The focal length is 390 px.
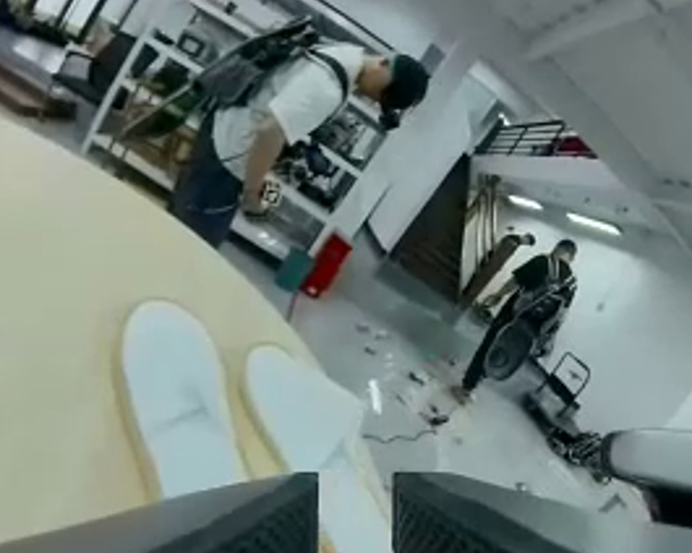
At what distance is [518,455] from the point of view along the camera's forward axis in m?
2.781

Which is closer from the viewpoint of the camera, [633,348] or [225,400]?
[225,400]

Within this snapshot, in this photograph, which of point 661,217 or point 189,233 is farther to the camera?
point 661,217

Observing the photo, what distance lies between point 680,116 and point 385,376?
121.04 inches

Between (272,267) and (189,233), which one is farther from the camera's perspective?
(272,267)

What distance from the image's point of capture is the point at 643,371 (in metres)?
3.740

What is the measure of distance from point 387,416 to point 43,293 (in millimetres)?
2094

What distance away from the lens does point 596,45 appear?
2466mm

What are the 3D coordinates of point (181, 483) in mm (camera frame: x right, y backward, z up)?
(-107, -229, -134)

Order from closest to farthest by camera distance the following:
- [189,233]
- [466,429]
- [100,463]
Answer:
[100,463], [189,233], [466,429]

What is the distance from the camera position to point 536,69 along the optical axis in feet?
10.412

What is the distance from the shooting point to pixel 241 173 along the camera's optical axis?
4.518ft

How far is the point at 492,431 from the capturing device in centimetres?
287.9

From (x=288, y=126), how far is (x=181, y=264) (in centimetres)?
87.9

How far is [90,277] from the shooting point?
36.8cm

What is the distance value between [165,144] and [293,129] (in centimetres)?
198.3

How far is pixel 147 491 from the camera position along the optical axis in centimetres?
21.9

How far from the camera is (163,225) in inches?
22.97

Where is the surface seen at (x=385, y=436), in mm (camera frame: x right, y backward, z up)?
(200, -1957, -838)

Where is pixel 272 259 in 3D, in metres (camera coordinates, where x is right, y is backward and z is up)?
(-0.616, -3.294, 0.144)

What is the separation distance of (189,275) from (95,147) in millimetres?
3028

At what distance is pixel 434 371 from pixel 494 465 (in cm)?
105.9

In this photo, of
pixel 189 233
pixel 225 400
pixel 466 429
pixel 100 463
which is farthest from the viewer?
pixel 466 429
